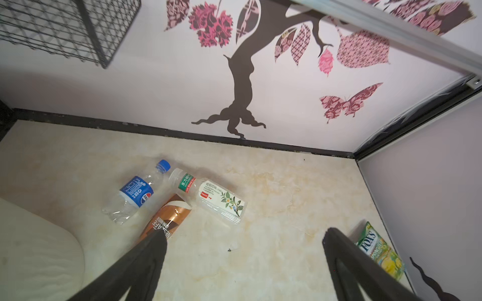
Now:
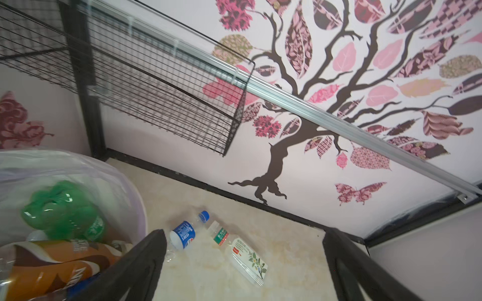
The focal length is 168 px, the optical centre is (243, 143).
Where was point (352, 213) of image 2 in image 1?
[341, 129]
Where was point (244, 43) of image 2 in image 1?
out of view
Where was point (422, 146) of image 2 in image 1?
[438, 12]
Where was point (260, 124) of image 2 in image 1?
[201, 23]
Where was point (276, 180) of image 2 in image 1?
[248, 107]
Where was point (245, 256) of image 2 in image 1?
[217, 198]
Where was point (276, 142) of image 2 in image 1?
[233, 52]
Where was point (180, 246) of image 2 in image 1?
[135, 205]
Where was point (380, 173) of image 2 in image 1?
[375, 71]
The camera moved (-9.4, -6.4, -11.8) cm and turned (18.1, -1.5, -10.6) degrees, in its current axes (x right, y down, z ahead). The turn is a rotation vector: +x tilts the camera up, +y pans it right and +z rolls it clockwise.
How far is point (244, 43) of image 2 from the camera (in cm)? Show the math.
Match in image 1: out of view, so can't triangulate
Depth by eye ≈ 37.2 cm
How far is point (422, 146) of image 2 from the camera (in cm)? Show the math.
Match in image 1: (438, 12)
Lens distortion: small, but non-square pixels can throw off triangulation
Depth by eye ≈ 49.5 cm
